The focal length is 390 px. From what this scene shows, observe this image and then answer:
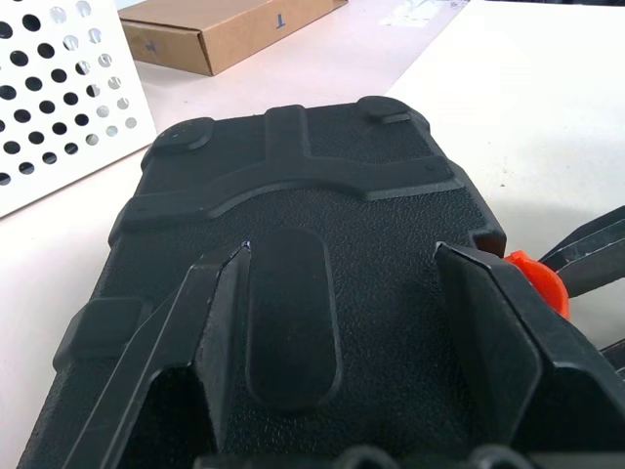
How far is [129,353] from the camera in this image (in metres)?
0.063

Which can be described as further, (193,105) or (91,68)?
(193,105)

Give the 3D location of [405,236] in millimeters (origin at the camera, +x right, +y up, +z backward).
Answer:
(29, 0, -119)

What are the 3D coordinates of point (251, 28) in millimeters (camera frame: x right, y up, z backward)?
(-64, 220, -401)

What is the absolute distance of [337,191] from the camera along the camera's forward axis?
13.9cm

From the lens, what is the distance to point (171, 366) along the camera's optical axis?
0.191 ft

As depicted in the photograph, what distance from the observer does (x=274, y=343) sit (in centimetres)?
9.6

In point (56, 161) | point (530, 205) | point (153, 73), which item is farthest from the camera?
point (153, 73)

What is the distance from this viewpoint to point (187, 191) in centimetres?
15.0

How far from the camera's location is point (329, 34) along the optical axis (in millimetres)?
434

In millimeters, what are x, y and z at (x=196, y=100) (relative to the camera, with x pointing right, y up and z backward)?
(-102, 123, -341)

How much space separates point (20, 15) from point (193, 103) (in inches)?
5.60

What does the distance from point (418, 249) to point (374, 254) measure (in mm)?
13

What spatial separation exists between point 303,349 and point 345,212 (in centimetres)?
5.3

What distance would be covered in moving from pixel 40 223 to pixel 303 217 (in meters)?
0.192

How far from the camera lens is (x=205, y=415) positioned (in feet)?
0.213

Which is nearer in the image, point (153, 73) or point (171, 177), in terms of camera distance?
point (171, 177)

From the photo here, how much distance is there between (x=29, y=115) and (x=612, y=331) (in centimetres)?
31.9

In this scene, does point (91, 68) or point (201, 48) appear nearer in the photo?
point (91, 68)

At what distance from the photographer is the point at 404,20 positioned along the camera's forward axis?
449 millimetres

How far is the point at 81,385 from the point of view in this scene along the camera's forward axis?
9.8 centimetres

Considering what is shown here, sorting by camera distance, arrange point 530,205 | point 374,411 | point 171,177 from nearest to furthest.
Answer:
point 374,411, point 171,177, point 530,205
